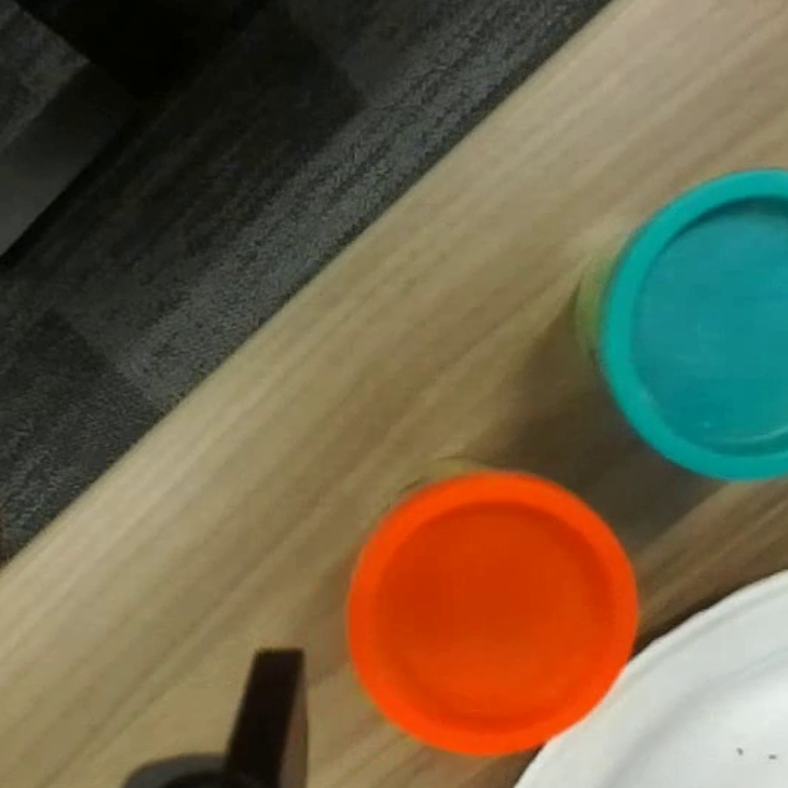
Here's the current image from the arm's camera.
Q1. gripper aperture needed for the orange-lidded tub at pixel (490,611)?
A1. 2.0 inches

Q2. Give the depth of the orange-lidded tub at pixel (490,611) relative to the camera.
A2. 7.6 inches

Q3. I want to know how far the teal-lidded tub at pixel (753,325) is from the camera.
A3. 7.2 inches

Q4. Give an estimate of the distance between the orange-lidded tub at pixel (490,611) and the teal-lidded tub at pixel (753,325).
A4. 2.6 inches

